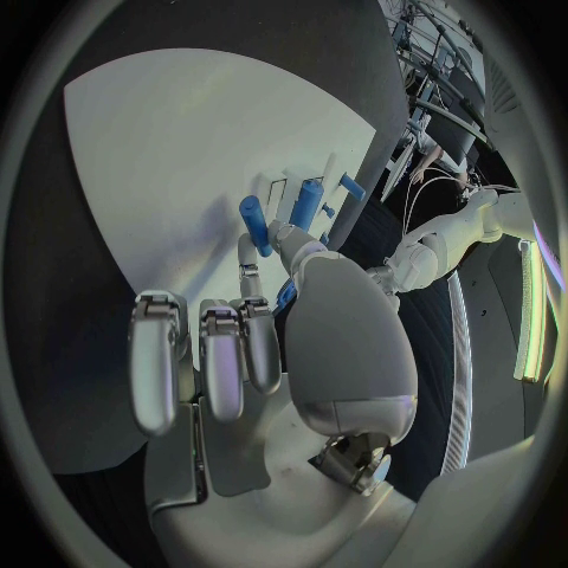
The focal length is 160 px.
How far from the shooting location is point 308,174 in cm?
13.9

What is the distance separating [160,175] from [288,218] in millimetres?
121

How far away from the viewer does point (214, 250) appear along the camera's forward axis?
0.13m

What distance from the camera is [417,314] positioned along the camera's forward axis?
1.17 metres

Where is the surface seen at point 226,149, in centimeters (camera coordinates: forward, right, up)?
(8.2, -3.3, 6.7)

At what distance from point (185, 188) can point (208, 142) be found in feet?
0.08

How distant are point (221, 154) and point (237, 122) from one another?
19 mm

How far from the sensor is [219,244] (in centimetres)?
12.8

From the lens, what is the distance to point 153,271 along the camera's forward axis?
89 millimetres

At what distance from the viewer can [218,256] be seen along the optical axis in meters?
0.14

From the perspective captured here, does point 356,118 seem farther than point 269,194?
Yes

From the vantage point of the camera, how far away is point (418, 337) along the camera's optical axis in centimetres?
104.5

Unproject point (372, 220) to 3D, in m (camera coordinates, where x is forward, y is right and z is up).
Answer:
(1.658, 1.111, 0.602)

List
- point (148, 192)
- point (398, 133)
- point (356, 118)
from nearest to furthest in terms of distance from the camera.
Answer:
point (148, 192) → point (356, 118) → point (398, 133)

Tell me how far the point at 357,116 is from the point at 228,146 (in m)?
0.20

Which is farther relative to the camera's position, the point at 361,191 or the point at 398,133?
the point at 398,133

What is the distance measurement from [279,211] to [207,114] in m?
0.09

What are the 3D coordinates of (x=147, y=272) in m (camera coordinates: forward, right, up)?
(0.085, -0.088, 0.006)

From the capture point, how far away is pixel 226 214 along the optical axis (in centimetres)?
11.5

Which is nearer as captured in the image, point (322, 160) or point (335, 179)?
point (322, 160)

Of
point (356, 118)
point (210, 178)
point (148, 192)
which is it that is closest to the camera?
point (148, 192)

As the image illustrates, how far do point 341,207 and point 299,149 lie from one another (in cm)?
27.6

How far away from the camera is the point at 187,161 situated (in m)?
0.07
